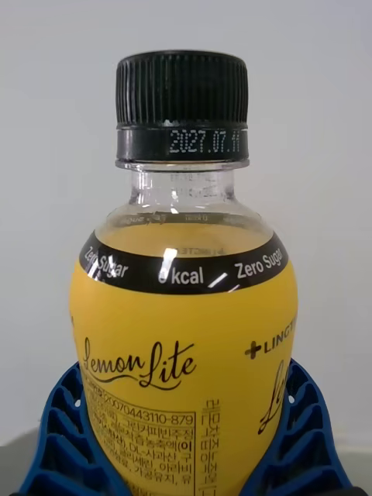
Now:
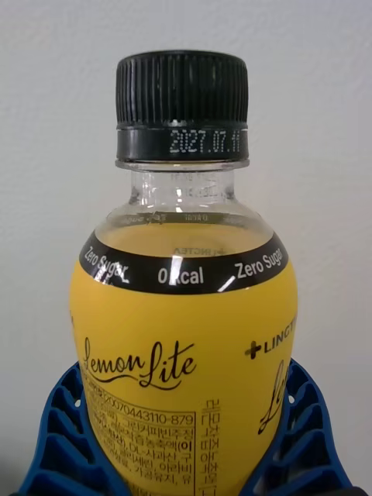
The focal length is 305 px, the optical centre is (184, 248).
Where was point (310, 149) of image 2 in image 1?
out of view
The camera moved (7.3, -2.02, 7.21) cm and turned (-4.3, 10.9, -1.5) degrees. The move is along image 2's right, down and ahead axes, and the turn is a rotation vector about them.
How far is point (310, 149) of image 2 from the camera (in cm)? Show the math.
Match in image 1: out of view, so can't triangulate
Estimated depth ≈ 17.6 cm
